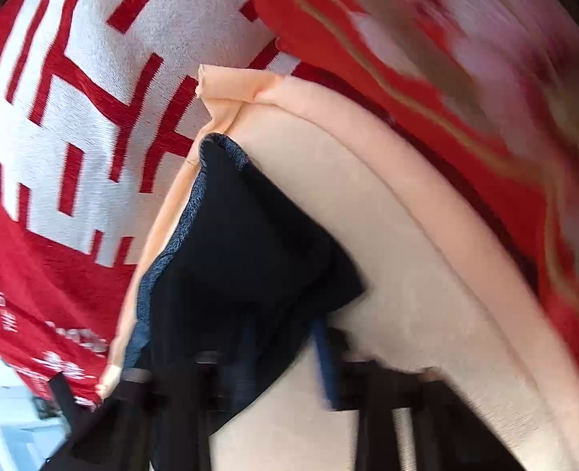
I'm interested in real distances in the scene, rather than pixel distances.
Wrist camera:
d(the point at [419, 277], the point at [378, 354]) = 40 millimetres
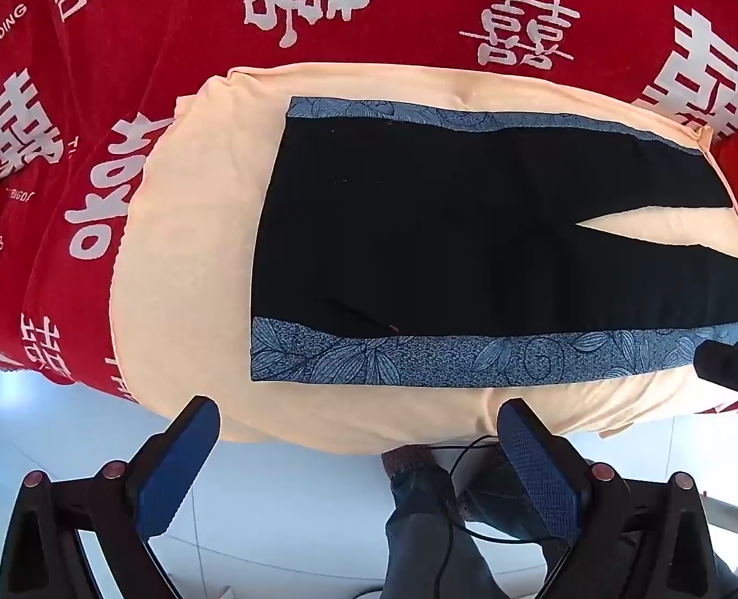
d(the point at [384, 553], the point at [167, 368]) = 763 millimetres
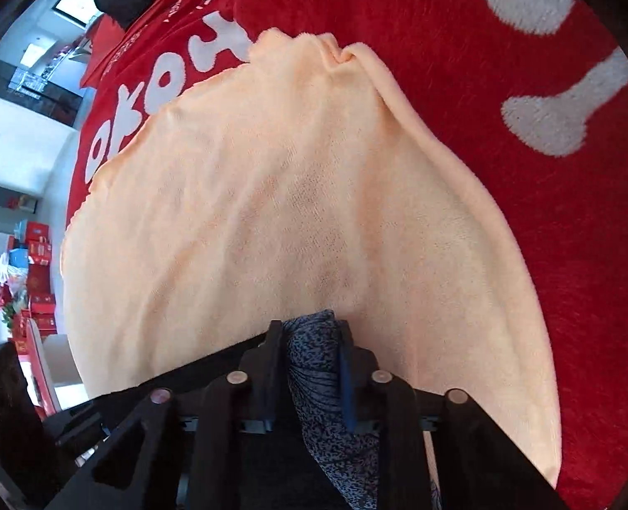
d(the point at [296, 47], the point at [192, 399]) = 210 millimetres
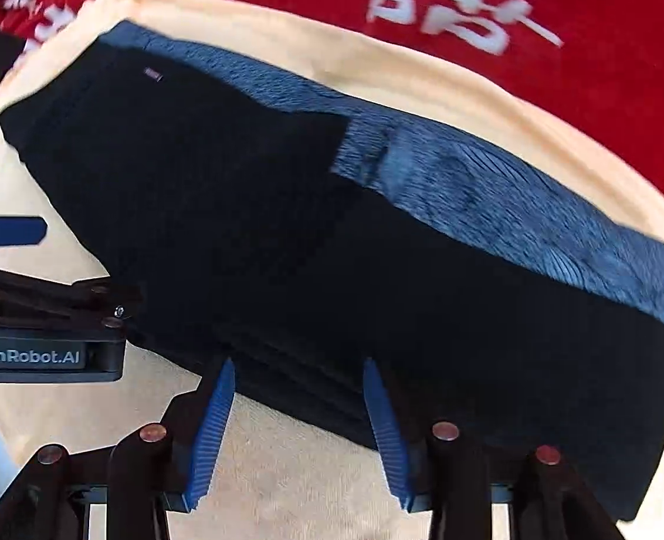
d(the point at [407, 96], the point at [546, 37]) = 119 millimetres
